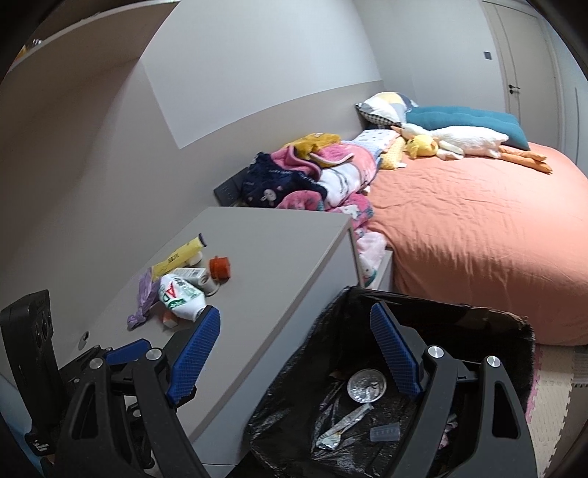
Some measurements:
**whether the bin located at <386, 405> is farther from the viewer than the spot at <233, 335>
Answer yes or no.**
yes

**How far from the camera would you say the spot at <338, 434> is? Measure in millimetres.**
328

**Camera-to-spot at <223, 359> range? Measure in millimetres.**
255

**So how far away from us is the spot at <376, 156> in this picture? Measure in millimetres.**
1083

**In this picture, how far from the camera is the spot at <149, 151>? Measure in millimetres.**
495

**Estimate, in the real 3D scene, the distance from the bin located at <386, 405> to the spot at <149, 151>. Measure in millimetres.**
860

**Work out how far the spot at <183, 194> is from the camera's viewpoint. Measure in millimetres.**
619

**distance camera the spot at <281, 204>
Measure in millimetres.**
595

